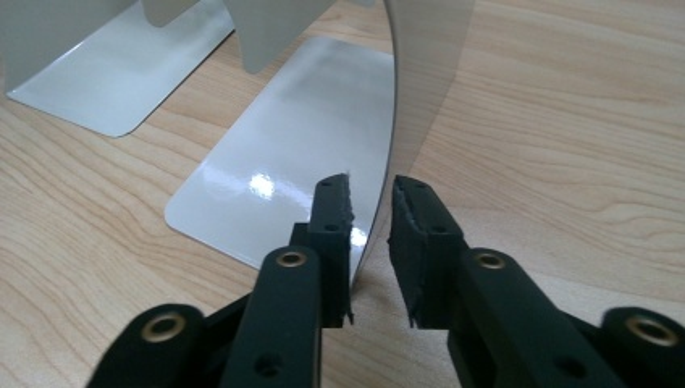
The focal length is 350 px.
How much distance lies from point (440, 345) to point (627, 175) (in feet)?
0.364

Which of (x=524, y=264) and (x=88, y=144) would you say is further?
(x=88, y=144)

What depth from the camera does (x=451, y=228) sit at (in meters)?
0.075

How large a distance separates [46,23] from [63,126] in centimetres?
7.4

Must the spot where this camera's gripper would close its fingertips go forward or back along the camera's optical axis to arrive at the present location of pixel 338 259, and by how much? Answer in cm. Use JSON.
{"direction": "back", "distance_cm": 3.4}

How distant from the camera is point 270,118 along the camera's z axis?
0.567ft

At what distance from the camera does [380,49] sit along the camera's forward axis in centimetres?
19.9

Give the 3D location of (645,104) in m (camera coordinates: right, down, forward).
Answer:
(0.147, -0.043, 0.169)

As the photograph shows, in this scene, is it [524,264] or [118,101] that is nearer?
[524,264]

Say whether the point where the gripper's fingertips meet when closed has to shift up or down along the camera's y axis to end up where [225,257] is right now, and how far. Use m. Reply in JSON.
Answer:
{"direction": "down", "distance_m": 0.018}

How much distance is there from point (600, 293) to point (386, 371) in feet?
0.261

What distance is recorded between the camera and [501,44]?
19.9 cm

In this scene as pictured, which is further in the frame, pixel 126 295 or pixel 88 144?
pixel 88 144

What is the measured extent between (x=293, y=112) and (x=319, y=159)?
0.033 metres

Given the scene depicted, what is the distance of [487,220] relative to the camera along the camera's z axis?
0.138m

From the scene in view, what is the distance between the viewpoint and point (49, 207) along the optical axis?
0.152 metres

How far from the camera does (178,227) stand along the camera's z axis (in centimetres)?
14.3

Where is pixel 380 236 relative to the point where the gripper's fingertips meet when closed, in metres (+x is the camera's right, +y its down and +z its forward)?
(0.005, 0.009, 0.018)

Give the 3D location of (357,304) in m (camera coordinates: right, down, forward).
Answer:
(0.006, 0.039, 0.123)

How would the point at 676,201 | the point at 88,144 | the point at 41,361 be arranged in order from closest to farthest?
the point at 41,361 < the point at 676,201 < the point at 88,144

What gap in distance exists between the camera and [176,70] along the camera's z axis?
0.651 feet

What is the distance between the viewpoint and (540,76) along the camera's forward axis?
0.598 ft

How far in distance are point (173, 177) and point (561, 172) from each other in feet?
0.558

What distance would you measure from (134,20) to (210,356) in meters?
0.247

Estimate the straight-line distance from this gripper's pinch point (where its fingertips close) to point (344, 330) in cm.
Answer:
4.1

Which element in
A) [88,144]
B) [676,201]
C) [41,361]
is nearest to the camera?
[41,361]

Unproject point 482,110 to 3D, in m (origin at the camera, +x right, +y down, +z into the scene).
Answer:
(0.069, -0.040, 0.171)
